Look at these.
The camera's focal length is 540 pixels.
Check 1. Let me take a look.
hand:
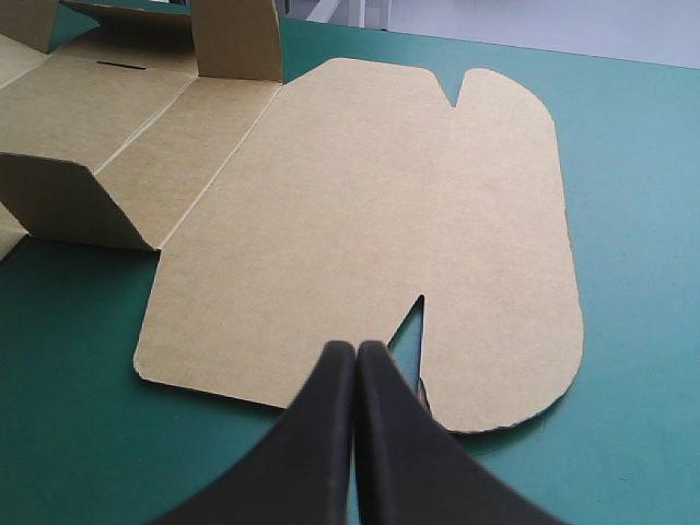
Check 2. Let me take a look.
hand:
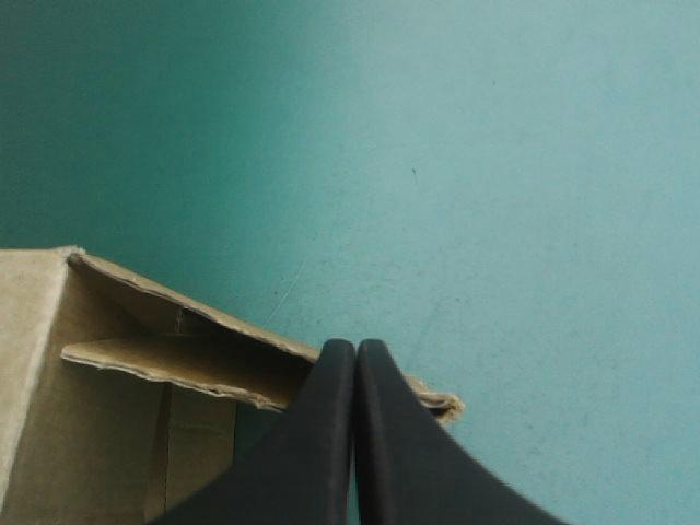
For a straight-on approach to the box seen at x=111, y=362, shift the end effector 0.057 m left and 0.000 m up.
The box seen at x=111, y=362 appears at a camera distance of 0.128 m.
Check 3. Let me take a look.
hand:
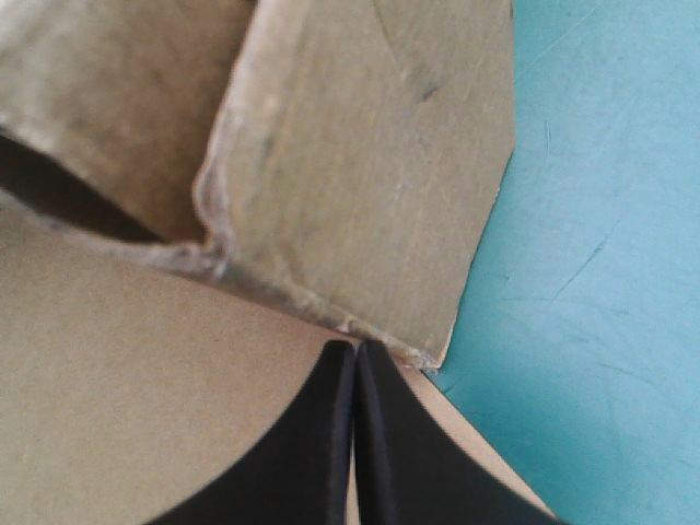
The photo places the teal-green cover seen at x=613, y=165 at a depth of 0.219 m.
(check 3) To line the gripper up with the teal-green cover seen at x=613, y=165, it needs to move 0.105 m right.
